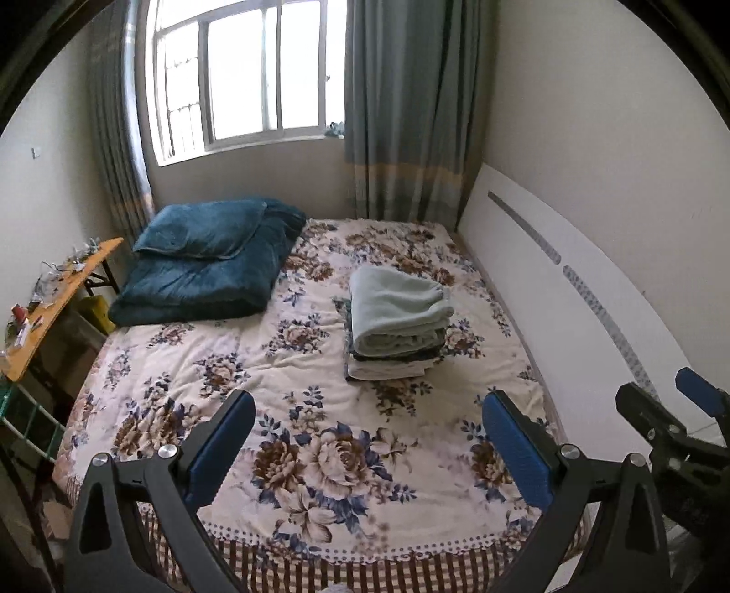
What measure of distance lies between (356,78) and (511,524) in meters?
1.951

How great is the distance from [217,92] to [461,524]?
98.81 inches

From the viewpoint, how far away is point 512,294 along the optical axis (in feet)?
3.566

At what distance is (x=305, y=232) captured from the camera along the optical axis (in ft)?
4.850

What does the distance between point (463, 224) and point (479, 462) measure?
1.362 meters

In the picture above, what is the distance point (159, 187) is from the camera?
63.63 inches

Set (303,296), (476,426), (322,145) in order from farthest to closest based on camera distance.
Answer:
(322,145), (303,296), (476,426)

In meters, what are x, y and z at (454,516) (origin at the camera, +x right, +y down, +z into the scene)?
(0.212, 0.502, 0.508)

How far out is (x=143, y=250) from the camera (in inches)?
40.81

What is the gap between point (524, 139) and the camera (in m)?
1.005

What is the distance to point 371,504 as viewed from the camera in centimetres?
54.3

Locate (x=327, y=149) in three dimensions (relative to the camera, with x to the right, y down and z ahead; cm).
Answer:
(-24.3, -100.4, 158.0)

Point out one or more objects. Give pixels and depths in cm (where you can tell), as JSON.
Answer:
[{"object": "pale green pants", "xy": [397, 310], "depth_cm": 71.0}, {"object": "tabletop", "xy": [59, 296]}]

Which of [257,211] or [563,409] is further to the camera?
[257,211]

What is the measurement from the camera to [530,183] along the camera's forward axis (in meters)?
1.014

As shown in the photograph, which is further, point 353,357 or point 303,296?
point 303,296

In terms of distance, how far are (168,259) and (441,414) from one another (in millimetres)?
1284

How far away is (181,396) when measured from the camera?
71.2 cm
